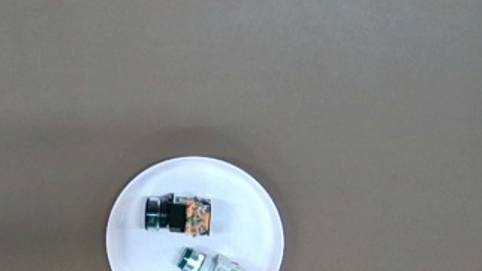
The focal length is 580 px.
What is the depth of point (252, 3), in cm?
55.8
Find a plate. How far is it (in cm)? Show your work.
Position in the image: (246, 235)
Opposite edges: (107, 241), (283, 241)
Size in the image = 283 - 107 = 176 px
True size ≈ 18.3 cm
Depth = focal length * true size / size in the image = 580 * 18.3 / 176 = 60.3 cm
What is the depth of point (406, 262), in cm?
61.4
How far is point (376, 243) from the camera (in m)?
0.610
